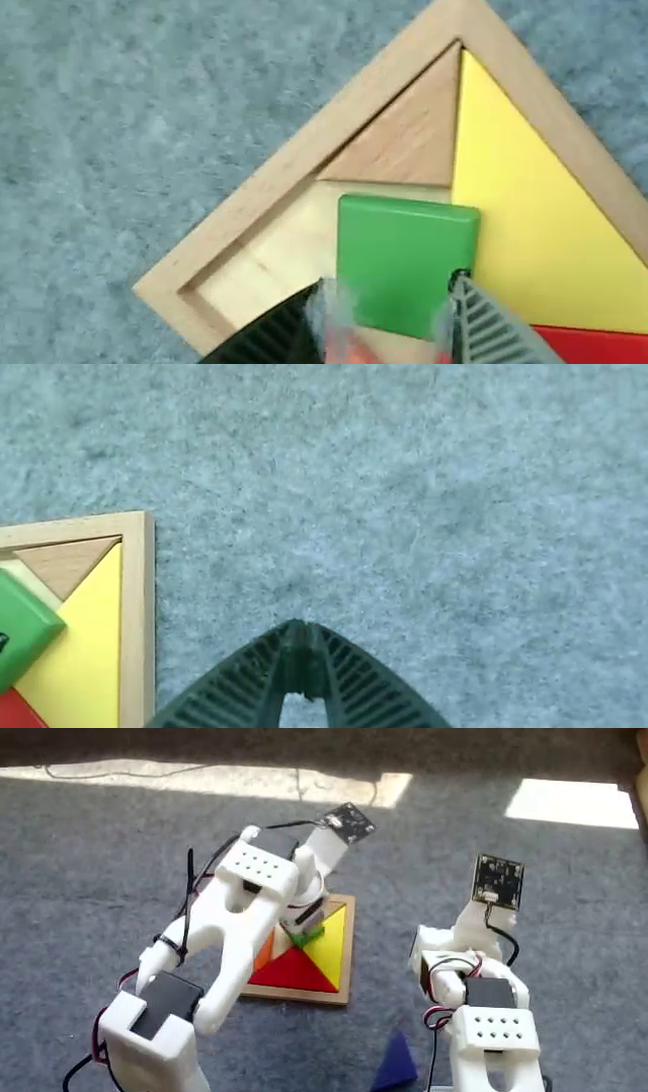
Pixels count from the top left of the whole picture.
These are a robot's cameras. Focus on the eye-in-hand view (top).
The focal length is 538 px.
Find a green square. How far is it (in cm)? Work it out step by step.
Position in the image: (399, 261)
Edges: (395, 332), (411, 200)
Apparent size = sqrt((411 - 395)^2 + (332 - 200)^2) = 133 px
True size: about 3.6 cm
Depth = focal length * true size / apparent size = 538 * 3.6 / 133 = 14.6 cm
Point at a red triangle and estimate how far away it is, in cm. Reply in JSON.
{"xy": [608, 362], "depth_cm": 14.6}
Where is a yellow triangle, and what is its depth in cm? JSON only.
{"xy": [549, 232], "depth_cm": 13.6}
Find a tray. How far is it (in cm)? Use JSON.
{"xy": [275, 165], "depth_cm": 13.8}
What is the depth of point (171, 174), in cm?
15.1
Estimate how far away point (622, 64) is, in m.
0.13
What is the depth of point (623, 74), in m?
0.13
